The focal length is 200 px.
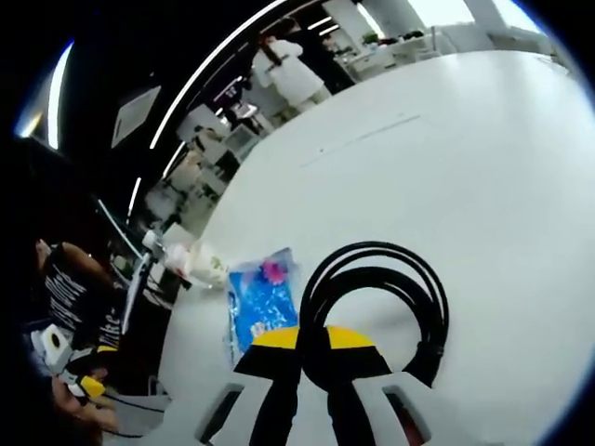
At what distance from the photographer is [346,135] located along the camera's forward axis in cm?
41.8

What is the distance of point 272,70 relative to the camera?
1376 millimetres

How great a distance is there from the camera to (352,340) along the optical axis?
0.083 meters

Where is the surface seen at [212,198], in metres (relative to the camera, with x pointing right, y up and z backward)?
(-2.091, 0.745, -3.935)

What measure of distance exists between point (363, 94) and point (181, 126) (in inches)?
195.66

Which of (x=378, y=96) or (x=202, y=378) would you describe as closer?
(x=202, y=378)

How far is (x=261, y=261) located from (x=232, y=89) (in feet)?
12.005

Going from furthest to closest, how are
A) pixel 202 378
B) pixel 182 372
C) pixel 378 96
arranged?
1. pixel 378 96
2. pixel 182 372
3. pixel 202 378

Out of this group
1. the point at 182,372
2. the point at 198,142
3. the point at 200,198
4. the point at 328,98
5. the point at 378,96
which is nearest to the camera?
the point at 182,372

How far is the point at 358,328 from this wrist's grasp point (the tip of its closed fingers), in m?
0.061

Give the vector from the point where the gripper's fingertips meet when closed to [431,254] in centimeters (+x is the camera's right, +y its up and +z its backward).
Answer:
(10.7, 3.4, -3.2)

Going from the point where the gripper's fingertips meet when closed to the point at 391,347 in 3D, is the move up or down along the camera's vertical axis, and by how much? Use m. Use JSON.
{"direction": "down", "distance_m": 0.041}

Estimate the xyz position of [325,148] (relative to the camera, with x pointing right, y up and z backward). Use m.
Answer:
(0.044, 0.200, -0.437)

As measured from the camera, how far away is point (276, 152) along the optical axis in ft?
2.215

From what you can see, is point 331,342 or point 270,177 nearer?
point 331,342

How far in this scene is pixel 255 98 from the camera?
6.613 ft

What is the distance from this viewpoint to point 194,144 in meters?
2.674

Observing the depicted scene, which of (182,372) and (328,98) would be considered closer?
(182,372)

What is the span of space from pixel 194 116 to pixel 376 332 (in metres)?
5.189

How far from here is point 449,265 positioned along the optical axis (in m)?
0.142

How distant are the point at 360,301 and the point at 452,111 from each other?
37.7 cm

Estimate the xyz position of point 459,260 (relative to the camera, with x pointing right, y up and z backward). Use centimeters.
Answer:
(13.7, -2.6, -13.7)

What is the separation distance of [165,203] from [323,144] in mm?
5206

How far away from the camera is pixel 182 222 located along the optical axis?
4168mm

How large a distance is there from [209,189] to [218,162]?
3.700 ft

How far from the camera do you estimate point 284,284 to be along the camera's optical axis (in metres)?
0.234

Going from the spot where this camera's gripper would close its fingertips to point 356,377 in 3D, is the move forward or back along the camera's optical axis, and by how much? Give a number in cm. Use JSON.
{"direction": "back", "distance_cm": 7.1}
